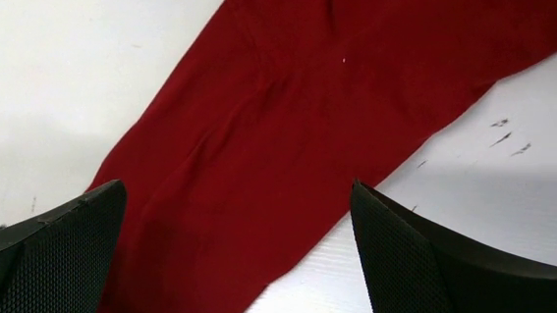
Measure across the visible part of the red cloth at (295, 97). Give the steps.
Actual span ≈ 20.1 cm
Opposite edges: (219, 9), (368, 183)
Span in the image = sqrt((368 - 219)^2 + (183 - 9)^2) = 229 px
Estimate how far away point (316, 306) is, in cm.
32.3
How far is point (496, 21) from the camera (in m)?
0.265
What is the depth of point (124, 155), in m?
0.396
